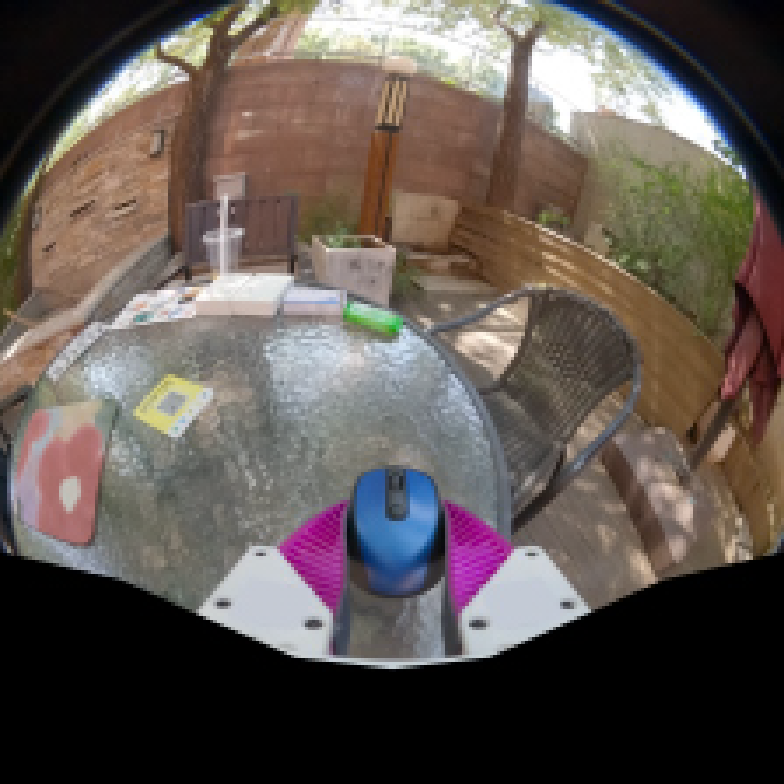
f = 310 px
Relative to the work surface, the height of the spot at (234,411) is 0.0 inches.
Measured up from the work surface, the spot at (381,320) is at 0.6 inches.
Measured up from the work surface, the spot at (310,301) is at 0.7 inches.
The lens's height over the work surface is 9.4 inches.
